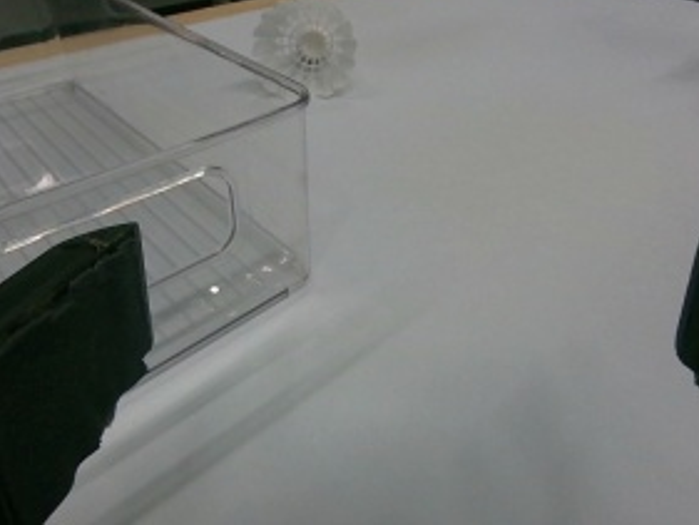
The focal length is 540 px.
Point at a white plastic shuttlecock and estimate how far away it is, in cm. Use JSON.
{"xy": [307, 43], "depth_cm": 34.9}
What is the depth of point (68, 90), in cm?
34.5
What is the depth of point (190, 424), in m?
0.166
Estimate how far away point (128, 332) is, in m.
0.082
